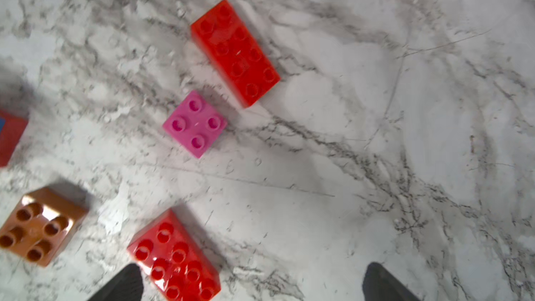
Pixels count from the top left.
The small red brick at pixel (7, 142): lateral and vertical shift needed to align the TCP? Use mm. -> 153 mm to the left and 22 mm up in the tool frame.
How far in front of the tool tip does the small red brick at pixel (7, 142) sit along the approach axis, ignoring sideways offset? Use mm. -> Looks like 68 mm.
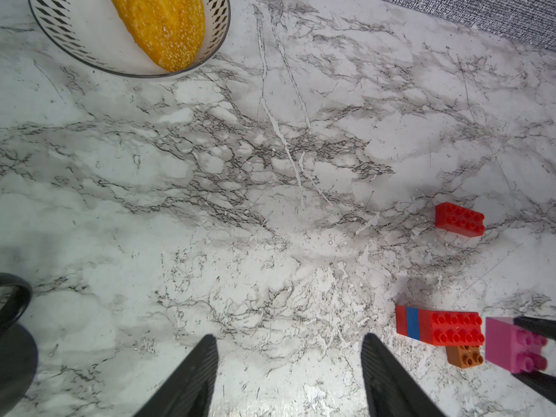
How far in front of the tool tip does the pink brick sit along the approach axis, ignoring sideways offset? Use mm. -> Looks like 43 mm.
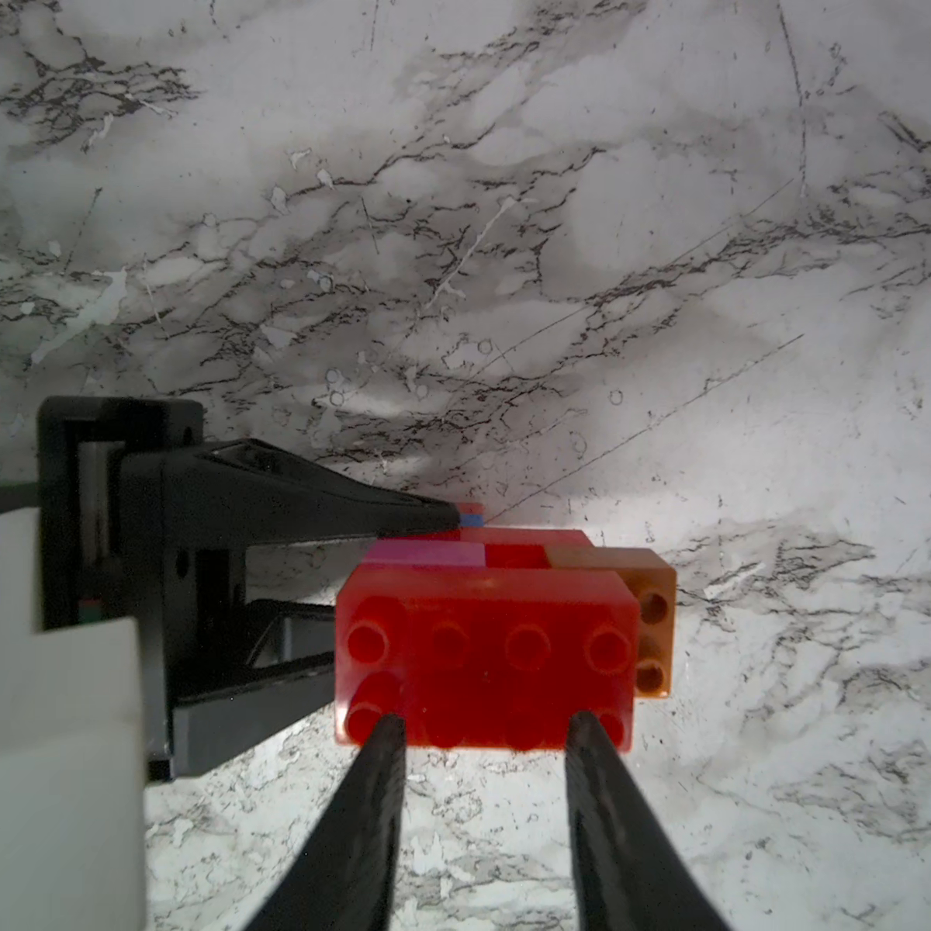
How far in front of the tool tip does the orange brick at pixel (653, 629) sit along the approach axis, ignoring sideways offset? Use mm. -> Looks like 34 mm.
